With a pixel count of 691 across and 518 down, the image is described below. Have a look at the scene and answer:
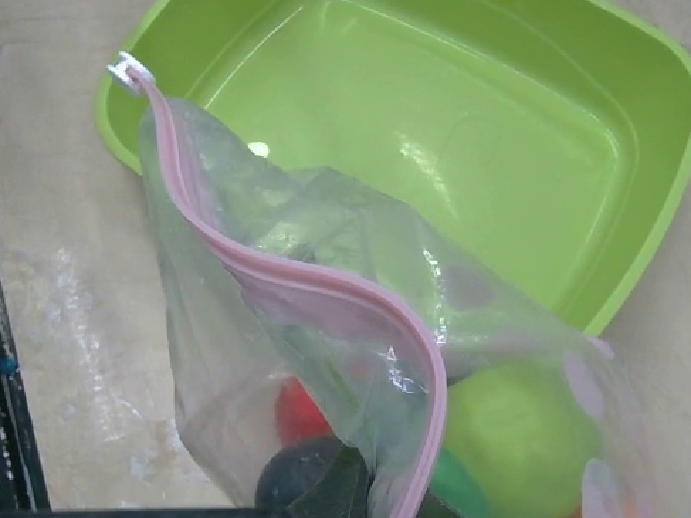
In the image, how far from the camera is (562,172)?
0.461 m

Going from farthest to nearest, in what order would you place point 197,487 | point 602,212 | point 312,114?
point 312,114 > point 602,212 > point 197,487

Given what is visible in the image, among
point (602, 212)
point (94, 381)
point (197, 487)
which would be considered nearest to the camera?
point (197, 487)

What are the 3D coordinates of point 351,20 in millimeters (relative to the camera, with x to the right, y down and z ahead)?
(6, -197, 523)

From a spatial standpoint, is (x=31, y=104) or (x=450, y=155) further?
(x=31, y=104)

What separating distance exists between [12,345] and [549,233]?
38.2cm

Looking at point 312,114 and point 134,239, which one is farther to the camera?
point 312,114

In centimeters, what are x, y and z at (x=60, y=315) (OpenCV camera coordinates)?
(-19.5, 4.0, 43.3)

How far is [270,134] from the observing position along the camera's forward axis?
0.481 m

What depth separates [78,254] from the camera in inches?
17.76

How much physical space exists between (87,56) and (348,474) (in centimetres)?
50.3

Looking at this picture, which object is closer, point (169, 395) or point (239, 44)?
point (169, 395)

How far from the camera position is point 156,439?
1.302ft

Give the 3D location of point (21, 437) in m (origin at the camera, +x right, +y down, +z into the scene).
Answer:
(-0.207, 0.115, 0.399)

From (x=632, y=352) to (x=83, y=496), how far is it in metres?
0.371

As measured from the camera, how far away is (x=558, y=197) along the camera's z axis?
453mm

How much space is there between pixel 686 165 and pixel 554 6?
0.156 m

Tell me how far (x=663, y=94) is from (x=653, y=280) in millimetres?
130

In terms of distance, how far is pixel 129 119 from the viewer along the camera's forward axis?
16.64 inches

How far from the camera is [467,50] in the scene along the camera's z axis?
19.88 inches

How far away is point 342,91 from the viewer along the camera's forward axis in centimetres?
49.6

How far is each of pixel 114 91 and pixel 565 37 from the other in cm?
32.0

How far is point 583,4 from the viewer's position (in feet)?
1.413
